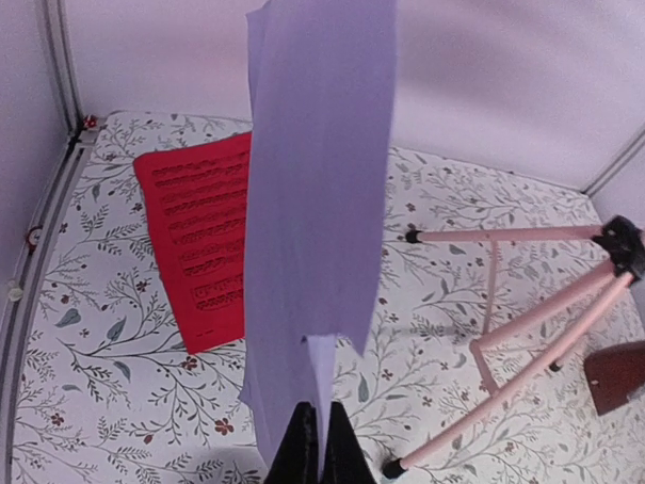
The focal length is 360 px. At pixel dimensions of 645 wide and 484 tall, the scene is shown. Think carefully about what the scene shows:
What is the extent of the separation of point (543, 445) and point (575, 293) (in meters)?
0.28

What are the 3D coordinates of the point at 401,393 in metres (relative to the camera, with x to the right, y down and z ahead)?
(0.093, 0.180, 0.398)

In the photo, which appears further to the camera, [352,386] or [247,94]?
[247,94]

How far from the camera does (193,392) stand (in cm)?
33.9

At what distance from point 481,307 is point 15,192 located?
0.68 m

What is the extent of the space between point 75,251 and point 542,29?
0.74 metres

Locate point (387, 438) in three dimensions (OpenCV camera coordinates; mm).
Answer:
(73, 221, 365)

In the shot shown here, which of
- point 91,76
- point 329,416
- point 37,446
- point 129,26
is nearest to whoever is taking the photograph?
point 329,416

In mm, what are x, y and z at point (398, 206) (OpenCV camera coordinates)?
(118, -55, 557)

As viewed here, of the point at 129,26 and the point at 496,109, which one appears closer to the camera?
the point at 129,26

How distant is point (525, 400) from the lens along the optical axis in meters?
0.43

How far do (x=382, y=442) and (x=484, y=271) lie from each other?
313 mm

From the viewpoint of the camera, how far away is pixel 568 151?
2.252ft

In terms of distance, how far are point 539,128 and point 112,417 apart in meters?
0.84

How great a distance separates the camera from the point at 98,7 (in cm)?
35.7

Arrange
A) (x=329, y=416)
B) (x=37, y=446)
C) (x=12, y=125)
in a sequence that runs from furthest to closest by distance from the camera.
(x=12, y=125), (x=37, y=446), (x=329, y=416)

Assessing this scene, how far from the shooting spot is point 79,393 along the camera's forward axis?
298mm

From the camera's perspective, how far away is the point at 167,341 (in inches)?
14.16

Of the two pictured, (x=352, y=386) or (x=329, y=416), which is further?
(x=352, y=386)

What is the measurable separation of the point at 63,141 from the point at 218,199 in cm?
31.2

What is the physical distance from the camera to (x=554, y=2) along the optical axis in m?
0.39

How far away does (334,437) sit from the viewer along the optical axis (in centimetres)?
7.4

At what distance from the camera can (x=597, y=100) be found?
1.830ft
